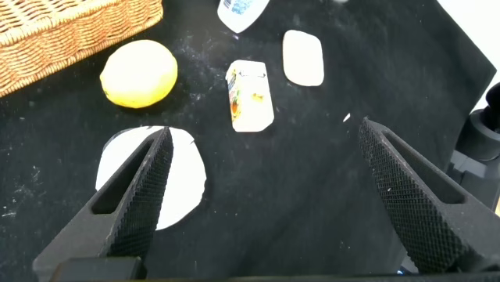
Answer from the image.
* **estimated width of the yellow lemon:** 76 mm
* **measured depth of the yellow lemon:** 250 mm
